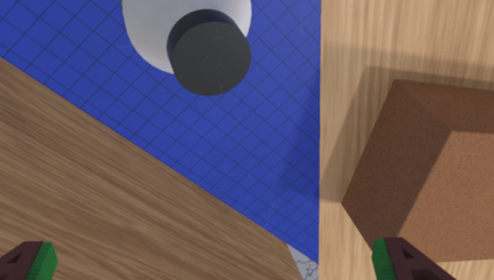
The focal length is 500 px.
Question: please estimate depth for the bottle at (188, 21)
Measure in centimetres. Just the number.
Answer: 18.2

Question: Is the box at (472, 174) less than 20 cm from the camera?
Answer: no

Question: How long would a straight line from the spot at pixel (30, 193) to the box at (472, 174) be in centimetres? Just the number.
Answer: 66.1

Question: Calculate the distance from the spot at pixel (147, 5) to the spot at pixel (194, 0). Measure in centimetres. Just the number.
Answer: 2.0

Question: What's the length of the vector from the bottle at (188, 21) to the spot at pixel (270, 36) in centimetres? Just the number.
Answer: 17.3

Question: how about the spot at pixel (194, 0), is it farther than 10 cm from the camera
Answer: yes

Question: Work out how far the spot at pixel (30, 193) is from the camera's viewpoint. Measure in centimetres. Just the number.
Answer: 79.3

Question: Measured from the camera, is the spot at pixel (20, 148) farther than the spot at pixel (270, 36)?
Answer: yes

